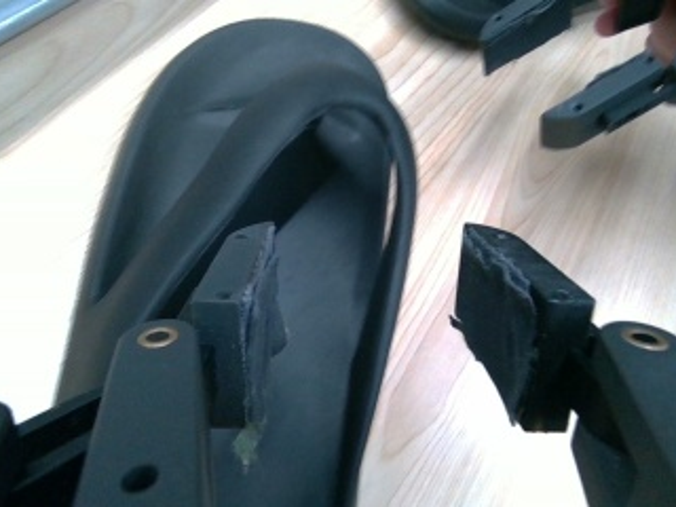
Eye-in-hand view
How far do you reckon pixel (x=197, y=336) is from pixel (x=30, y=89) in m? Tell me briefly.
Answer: About 0.183 metres.
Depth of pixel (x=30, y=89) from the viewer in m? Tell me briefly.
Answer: 0.191 metres or so.
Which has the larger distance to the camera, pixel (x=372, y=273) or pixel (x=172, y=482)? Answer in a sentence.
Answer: Pixel (x=372, y=273) lies farther out.
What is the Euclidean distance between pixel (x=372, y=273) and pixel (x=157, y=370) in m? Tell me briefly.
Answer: 0.139 metres or so.
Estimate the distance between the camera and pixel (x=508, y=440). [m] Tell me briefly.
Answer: Somewhere near 0.198 metres.
